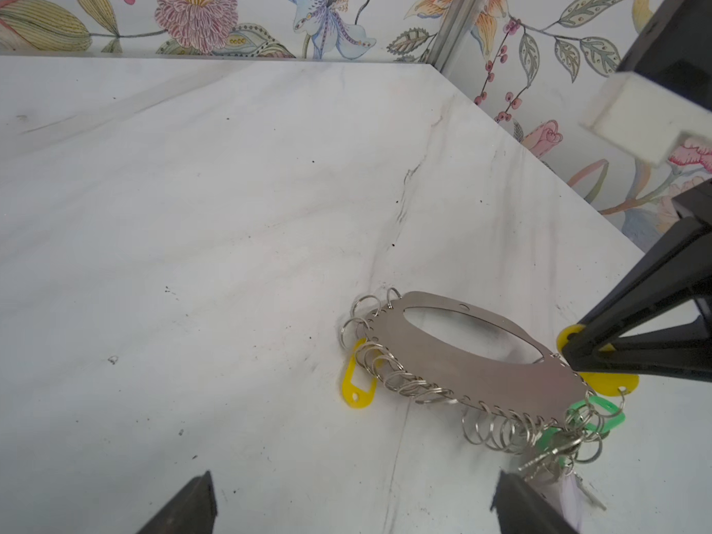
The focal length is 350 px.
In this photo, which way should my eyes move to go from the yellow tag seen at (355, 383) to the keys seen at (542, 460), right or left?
right

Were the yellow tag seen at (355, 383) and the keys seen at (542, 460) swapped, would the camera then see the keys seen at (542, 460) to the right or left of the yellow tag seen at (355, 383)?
left

